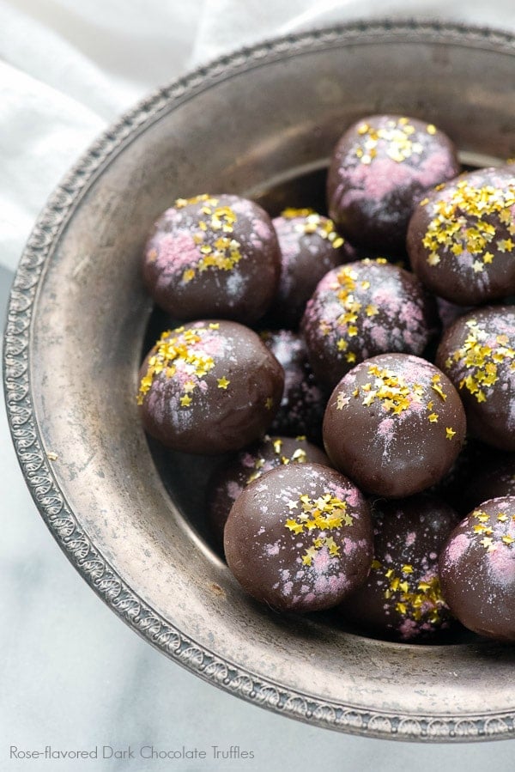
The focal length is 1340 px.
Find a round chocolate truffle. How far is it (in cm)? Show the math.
Position in the image: (299, 537)
Endpoints: (234, 575), (366, 501)
Size in pixels = sqrt((366 - 234)^2 + (575 - 501)^2) = 151 px
Actual size ≈ 2.9 cm
Distance from the camera = focal length * actual size / size in pixels = 1340 * 2.9 / 151 = 25.7 cm
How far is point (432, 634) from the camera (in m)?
0.271
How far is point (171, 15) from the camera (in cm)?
33.1
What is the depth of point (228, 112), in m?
0.303
